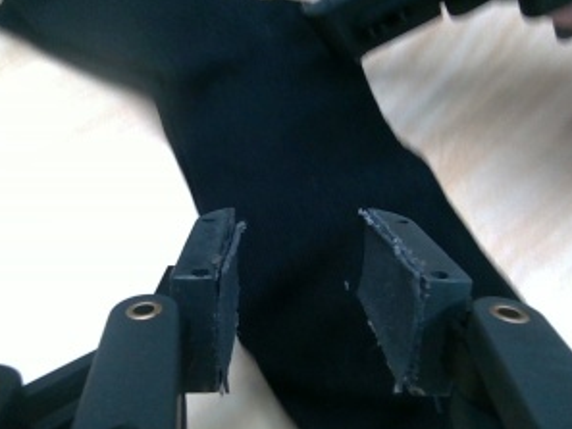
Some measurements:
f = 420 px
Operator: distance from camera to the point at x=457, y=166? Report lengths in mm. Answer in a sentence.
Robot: The range from the camera to the point at x=457, y=166 is 168 millimeters.
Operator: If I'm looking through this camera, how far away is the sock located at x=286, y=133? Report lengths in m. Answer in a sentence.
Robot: Relative to the camera, the sock located at x=286, y=133 sits at a depth of 0.166 meters.
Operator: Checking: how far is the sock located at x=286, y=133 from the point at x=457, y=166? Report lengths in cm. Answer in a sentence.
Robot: The distance separating the sock located at x=286, y=133 and the point at x=457, y=166 is roughly 6.8 centimeters.
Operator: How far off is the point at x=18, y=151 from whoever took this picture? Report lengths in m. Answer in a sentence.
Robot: The point at x=18, y=151 lies at roughly 0.153 meters from the camera.
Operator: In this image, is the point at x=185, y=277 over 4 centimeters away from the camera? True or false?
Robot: True.
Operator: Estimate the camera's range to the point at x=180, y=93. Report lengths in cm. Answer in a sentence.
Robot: The depth of the point at x=180, y=93 is 17.3 centimeters.
